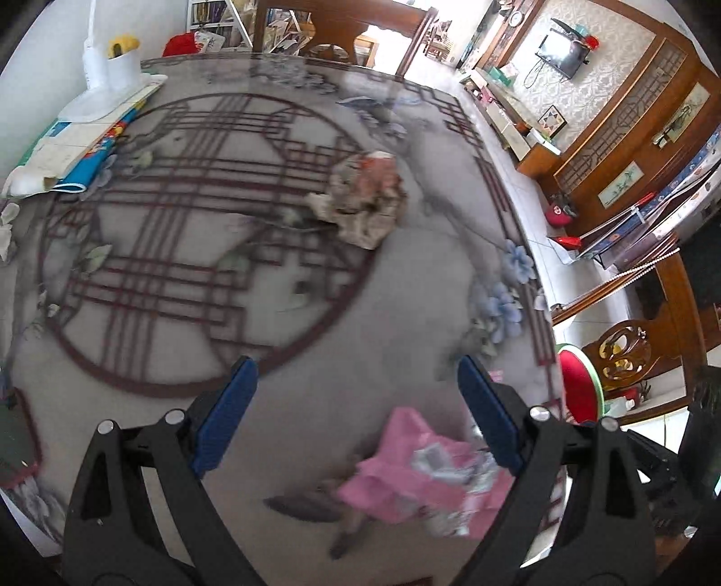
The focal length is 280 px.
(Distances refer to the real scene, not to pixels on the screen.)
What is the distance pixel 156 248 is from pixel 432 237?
280mm

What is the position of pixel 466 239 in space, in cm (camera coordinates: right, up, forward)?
(12.7, 5.1, 30.7)

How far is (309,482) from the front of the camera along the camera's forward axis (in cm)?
15.9

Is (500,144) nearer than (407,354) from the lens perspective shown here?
No

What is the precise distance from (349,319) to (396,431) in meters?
0.098

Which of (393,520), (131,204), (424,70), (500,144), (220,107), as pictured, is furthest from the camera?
(424,70)

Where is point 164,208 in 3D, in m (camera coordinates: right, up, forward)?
(-0.192, 0.073, 0.219)

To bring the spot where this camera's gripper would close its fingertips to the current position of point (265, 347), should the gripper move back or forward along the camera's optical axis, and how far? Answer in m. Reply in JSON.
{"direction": "forward", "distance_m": 0.065}

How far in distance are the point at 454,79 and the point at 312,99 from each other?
13.202 ft

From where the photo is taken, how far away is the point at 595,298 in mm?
508

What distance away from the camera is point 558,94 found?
1771 mm

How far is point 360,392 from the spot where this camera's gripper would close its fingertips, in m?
0.085

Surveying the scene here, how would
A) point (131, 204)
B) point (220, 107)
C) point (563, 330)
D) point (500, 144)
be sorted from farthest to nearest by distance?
point (500, 144) > point (563, 330) > point (220, 107) > point (131, 204)

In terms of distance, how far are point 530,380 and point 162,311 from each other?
1.179 feet

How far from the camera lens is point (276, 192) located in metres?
0.262

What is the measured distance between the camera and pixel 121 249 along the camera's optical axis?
189mm

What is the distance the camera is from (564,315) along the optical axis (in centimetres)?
59.3

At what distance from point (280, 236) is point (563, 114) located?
10.017 ft

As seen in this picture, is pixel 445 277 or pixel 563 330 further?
pixel 563 330

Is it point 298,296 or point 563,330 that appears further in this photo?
point 563,330

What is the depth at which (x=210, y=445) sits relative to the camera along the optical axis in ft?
0.216

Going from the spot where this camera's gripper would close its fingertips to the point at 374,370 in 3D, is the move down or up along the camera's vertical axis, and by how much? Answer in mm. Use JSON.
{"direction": "down", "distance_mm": 34}

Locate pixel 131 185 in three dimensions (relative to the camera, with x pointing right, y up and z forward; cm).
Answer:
(-25.3, 10.9, 21.8)

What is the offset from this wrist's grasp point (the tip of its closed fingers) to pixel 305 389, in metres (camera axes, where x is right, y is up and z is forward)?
(-0.039, -0.043, 0.060)

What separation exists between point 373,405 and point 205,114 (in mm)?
415

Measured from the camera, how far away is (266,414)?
17.4 centimetres

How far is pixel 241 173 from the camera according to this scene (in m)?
0.262
